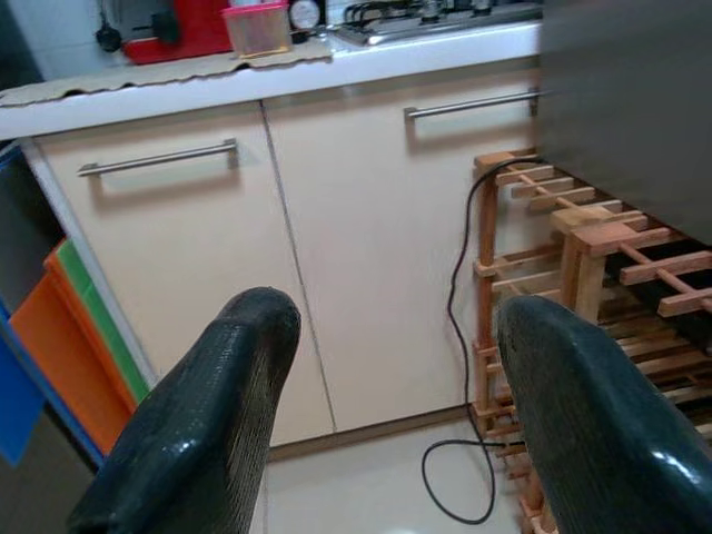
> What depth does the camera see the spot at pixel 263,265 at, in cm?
70.7 cm.
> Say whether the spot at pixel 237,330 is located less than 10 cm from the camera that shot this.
Yep.
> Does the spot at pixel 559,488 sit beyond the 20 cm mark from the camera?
Nope.
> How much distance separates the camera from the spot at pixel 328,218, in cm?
68.5 cm.
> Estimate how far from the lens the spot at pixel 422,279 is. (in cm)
77.3 cm.
